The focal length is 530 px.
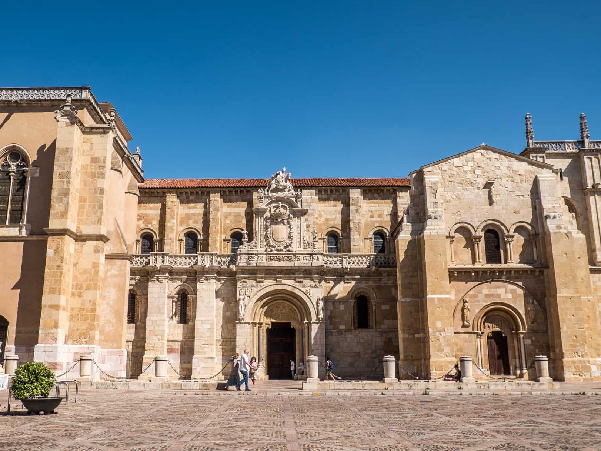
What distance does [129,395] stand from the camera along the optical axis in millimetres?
18081

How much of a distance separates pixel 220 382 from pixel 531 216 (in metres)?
17.0

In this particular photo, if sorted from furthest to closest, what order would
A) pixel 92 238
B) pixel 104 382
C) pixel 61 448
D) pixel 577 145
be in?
pixel 577 145, pixel 92 238, pixel 104 382, pixel 61 448

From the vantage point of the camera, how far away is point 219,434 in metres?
9.60

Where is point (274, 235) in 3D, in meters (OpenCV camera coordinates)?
(-1.49, 0.59, 29.91)

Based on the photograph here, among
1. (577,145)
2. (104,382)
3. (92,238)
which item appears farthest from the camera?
(577,145)

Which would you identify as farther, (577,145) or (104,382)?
(577,145)

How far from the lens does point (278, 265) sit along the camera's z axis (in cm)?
2880

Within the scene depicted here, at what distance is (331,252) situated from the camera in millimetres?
33169

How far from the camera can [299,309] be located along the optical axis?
29.0 metres

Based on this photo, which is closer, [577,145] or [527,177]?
[527,177]

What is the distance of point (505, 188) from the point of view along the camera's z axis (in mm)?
26838

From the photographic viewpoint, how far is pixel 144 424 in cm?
1086

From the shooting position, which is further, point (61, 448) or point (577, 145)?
point (577, 145)

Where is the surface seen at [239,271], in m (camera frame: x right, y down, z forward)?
(-3.30, 2.48, 28.73)

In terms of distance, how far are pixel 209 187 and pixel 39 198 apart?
11.1m

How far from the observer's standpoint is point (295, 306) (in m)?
29.1

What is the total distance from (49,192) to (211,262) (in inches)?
358

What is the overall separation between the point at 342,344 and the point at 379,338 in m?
2.00

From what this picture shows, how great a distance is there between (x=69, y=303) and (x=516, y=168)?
74.1 feet

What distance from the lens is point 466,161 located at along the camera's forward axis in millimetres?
27107

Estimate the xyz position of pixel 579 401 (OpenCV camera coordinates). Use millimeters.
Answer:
(8302, 5242, 15775)

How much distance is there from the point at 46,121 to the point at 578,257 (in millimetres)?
26345
